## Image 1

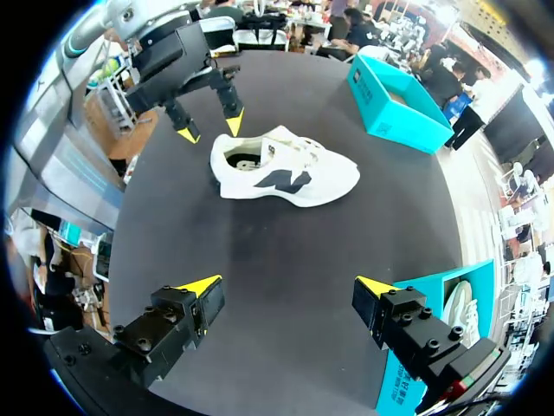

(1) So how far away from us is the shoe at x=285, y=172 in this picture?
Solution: Roughly 29.3 centimeters.
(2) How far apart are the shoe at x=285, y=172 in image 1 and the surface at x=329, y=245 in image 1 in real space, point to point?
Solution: Roughly 16.0 centimeters.
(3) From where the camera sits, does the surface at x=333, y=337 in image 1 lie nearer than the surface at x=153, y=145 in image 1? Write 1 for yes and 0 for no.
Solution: 1
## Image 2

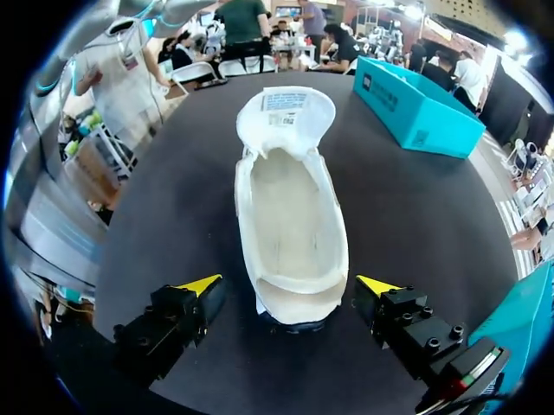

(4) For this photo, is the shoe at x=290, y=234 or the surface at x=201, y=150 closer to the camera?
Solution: The shoe at x=290, y=234.
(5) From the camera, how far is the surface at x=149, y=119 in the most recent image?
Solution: Roughly 70.1 centimeters.
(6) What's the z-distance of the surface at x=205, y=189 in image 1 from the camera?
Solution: Roughly 35.1 centimeters.
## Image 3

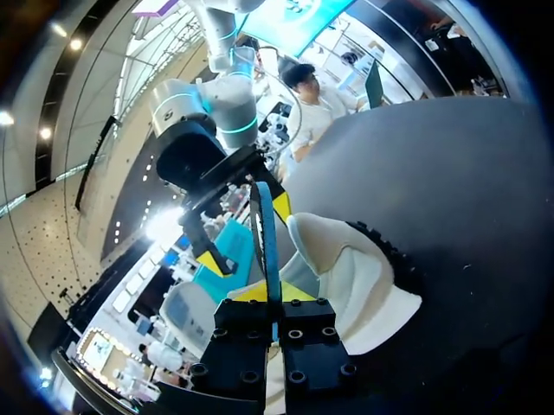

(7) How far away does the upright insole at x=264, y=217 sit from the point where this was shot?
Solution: Roughly 9.6 centimeters.
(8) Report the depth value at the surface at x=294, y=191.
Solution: Roughly 68.7 centimeters.
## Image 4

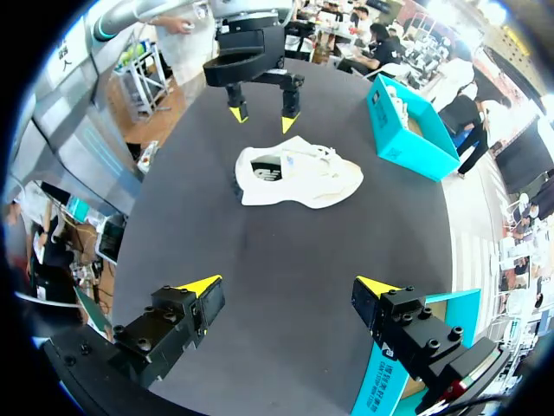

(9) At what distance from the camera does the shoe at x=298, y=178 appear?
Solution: Roughly 31.7 centimeters.
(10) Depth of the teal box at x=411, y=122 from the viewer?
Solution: Roughly 62.0 centimeters.
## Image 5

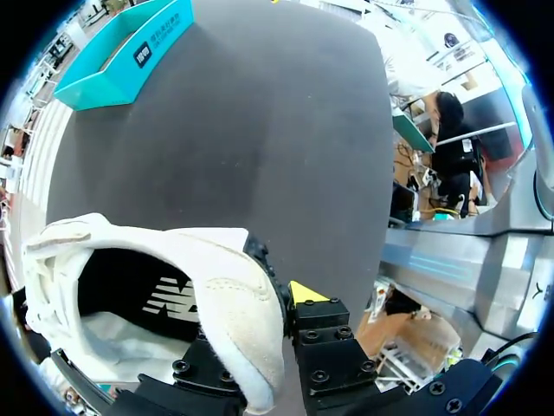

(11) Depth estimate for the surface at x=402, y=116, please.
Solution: Roughly 80.3 centimeters.
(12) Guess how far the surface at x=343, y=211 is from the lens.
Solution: Roughly 35.1 centimeters.
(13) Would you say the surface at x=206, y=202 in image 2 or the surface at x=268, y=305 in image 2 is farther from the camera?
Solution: The surface at x=206, y=202 in image 2.
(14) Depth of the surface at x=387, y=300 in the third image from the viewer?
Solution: Roughly 10.3 centimeters.
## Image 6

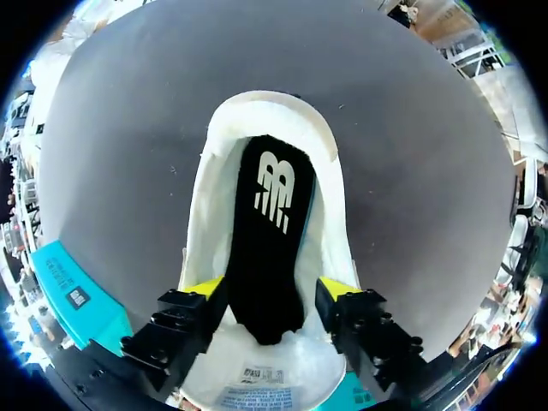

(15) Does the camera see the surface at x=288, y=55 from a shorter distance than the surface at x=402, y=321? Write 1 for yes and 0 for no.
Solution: 1
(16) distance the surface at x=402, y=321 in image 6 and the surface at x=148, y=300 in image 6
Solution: Roughly 43.8 centimeters.
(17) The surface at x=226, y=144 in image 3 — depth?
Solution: Roughly 37.8 centimeters.
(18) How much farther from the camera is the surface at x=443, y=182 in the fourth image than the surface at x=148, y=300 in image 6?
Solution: 31.2 centimeters.
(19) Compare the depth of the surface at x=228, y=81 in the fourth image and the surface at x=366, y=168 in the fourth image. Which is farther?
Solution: The surface at x=366, y=168 in the fourth image.
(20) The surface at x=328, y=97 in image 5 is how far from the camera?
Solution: Roughly 35.0 centimeters.
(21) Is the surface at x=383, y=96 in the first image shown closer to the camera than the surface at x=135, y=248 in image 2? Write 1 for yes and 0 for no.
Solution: 0
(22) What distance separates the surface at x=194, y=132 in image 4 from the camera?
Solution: Roughly 44.5 centimeters.
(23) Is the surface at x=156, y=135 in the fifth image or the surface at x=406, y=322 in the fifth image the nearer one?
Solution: The surface at x=156, y=135 in the fifth image.
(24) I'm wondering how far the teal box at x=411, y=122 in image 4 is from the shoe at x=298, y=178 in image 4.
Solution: Roughly 71.8 centimeters.
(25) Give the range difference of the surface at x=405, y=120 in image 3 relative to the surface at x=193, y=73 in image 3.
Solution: Roughly -379.8 centimeters.
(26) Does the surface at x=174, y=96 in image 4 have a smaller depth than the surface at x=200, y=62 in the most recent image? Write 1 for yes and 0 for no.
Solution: 0
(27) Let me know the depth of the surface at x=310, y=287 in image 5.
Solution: Roughly 33.8 centimeters.
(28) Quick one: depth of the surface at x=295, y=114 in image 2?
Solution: Roughly 14.0 centimeters.
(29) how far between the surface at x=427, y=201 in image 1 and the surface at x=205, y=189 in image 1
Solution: Roughly 58.1 centimeters.
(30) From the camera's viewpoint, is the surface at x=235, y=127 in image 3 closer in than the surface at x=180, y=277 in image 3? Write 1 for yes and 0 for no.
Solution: 1
